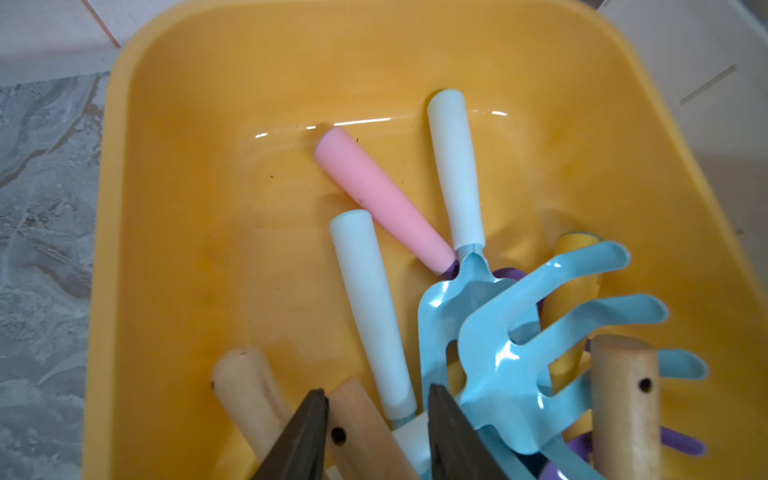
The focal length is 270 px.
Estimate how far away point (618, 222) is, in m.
0.149
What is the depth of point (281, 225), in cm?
15.3
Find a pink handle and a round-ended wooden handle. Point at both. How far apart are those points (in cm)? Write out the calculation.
Pink handle: pixel (342, 159), depth ≈ 13.6 cm
Round-ended wooden handle: pixel (625, 361), depth ≈ 11.0 cm
Difference in the image plane ≈ 14.7 cm
Depth difference = 13.6 - 11.0 = 2.6 cm
Total distance = √(difference in the image plane² + depth difference²) = √(14.7² + 2.6²) = 14.9 cm
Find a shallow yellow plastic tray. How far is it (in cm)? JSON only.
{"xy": [217, 274], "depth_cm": 13.5}
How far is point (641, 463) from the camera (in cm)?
10.4
